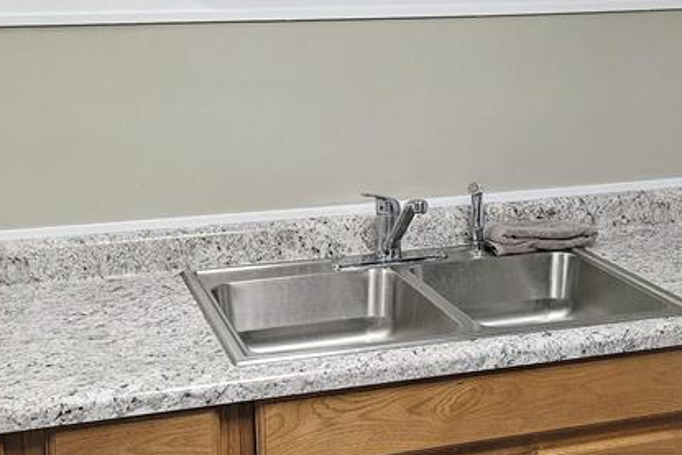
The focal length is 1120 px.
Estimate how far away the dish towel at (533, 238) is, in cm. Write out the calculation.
Endpoints: (482, 238), (598, 234)
Actual size: about 24.7 cm
Size in pixels = sqrt((598 - 482)^2 + (238 - 234)^2) = 116 px
Depth = focal length * actual size / size in pixels = 1120 * 24.7 / 116 = 238.5 cm
